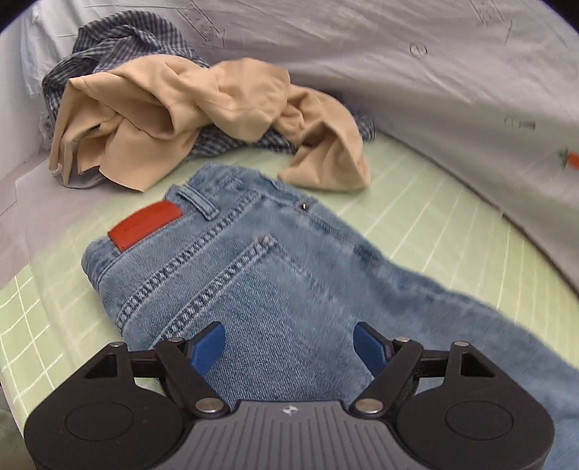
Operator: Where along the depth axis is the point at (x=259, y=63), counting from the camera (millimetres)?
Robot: 285
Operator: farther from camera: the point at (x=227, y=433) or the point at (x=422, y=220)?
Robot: point at (x=422, y=220)
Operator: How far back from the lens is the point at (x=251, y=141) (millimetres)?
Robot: 345
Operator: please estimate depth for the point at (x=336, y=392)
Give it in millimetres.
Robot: 162
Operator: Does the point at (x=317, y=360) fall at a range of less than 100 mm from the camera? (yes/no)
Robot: No.
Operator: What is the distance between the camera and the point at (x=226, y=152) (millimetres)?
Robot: 352
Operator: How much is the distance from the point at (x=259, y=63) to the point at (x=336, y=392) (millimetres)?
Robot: 370
